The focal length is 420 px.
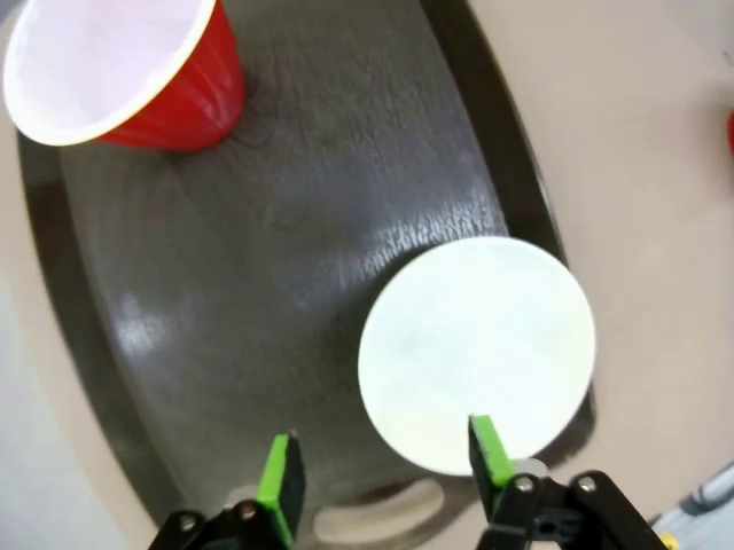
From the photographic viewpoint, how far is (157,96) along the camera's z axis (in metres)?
0.099

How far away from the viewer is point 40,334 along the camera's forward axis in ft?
0.689

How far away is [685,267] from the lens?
259mm

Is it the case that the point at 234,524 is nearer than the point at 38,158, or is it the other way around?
the point at 234,524

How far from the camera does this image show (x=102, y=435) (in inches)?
8.69

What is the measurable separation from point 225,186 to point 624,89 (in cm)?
28.3

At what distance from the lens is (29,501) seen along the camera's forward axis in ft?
0.720

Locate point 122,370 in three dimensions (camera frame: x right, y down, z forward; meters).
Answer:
(-0.140, 0.051, 0.217)

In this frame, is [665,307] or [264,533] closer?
[264,533]

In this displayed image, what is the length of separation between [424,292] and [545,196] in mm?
113

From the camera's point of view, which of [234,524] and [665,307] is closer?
[234,524]

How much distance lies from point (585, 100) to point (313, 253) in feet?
0.687

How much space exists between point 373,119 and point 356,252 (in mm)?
75

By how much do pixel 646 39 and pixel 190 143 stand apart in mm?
347

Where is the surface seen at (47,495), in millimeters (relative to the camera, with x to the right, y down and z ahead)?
(-234, 159, 221)

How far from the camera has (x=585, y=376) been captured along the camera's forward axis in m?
0.178

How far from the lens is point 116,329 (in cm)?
21.3

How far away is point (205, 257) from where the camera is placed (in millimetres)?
210

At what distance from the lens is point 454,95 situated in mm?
221

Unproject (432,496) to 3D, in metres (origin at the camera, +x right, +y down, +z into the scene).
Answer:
(0.049, 0.139, 0.244)

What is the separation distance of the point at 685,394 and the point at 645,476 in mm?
79
